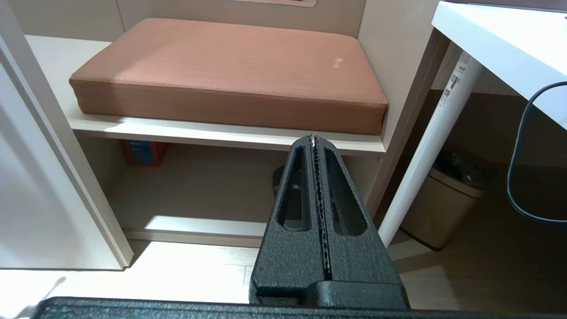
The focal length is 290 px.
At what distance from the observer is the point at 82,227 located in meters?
0.669

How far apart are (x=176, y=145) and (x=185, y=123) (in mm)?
502

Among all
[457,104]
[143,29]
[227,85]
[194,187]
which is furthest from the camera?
[194,187]

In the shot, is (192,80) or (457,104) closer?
(457,104)

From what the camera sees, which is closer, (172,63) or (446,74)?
(446,74)

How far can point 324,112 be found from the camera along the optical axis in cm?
62.4

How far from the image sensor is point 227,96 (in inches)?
23.67

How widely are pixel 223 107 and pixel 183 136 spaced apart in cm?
10.4

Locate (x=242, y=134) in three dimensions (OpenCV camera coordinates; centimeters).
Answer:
(-9.2, -6.4, 62.8)

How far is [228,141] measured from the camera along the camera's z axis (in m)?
0.614

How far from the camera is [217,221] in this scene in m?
0.876

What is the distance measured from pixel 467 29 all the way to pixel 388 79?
284 millimetres

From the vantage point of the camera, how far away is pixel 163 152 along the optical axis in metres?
1.036

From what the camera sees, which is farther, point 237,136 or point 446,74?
point 237,136

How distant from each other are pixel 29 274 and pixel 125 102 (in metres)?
0.585

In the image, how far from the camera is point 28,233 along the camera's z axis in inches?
26.69

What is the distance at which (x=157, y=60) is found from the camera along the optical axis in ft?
2.159

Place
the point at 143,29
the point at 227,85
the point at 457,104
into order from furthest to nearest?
the point at 143,29
the point at 227,85
the point at 457,104

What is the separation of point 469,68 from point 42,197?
837 mm

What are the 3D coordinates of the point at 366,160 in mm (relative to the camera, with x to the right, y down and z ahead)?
(211, -8, 742)

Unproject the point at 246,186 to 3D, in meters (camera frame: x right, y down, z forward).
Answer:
(-0.129, 0.081, 0.979)

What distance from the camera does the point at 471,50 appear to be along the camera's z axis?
0.342 meters

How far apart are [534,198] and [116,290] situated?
152.8 centimetres
